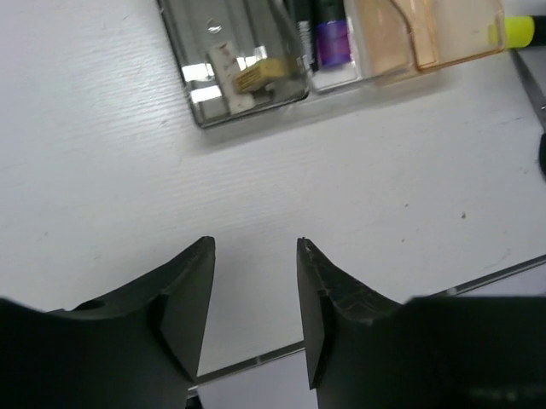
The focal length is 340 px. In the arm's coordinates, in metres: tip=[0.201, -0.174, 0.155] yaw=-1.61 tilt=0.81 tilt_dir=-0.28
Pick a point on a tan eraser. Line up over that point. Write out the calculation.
Tan eraser: pixel (266, 70)
Spot straight below the gripper: (221, 209)
Offset right in the image ≈ 0.029 m
Offset up in the image ≈ 0.104 m
Image right, in the arm's axes = (cos(yaw), sin(yaw)) = (cos(-1.61), sin(-1.61)) = (-0.039, -0.999)
Image up, in the arm's axes = (-sin(yaw), cos(yaw)) = (0.999, -0.039)
Move = offset right · image right + offset up · image up = 0.029 · (-0.039, -0.999) + 0.104 · (0.999, -0.039) = (0.103, -0.033) m
Target = tip + move = (0.201, -0.174) + (0.103, -0.033) = (0.304, -0.207) m
Length of the move = √(0.103² + (-0.033)²) = 0.108 m
Lined up before moving (within 0.02 m)? 0.108 ≥ 0.02, so no
